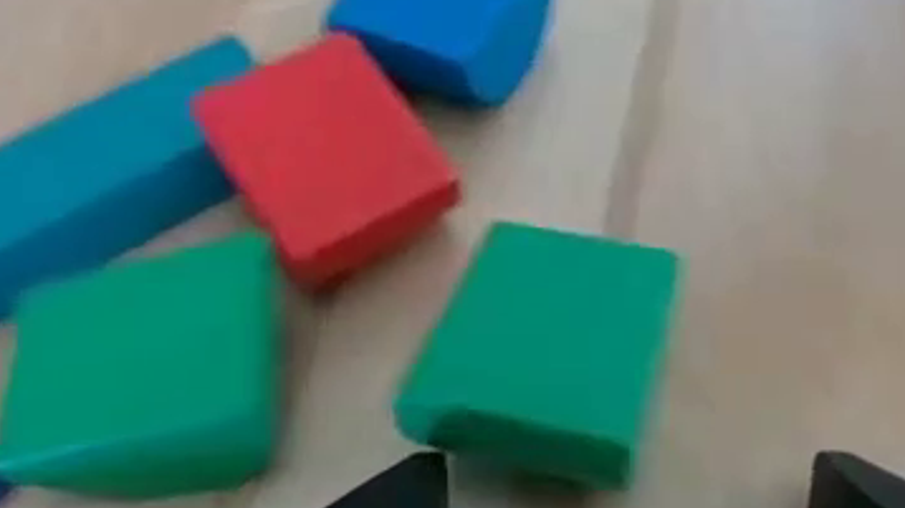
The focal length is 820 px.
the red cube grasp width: 2.9 cm
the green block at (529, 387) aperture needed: 3.1 cm
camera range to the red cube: 12.8 cm
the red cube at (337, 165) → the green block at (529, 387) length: 5.1 cm
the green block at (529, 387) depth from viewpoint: 10.5 cm
